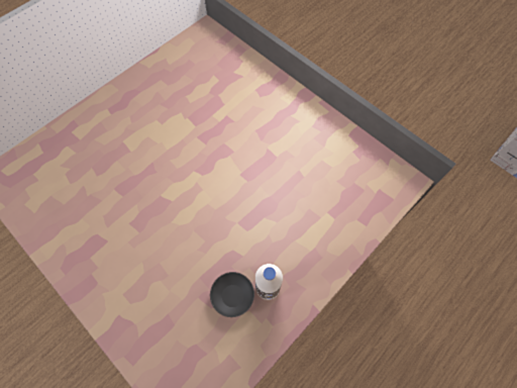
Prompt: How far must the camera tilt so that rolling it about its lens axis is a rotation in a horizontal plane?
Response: About 25 deg.

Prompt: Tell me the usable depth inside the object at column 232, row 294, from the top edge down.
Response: About 0.030 metres.

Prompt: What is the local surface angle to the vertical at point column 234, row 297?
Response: About 90 deg.

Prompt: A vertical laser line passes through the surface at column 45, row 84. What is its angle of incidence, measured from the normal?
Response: About 90 deg.

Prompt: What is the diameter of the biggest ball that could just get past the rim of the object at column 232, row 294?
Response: About 0.114 metres.

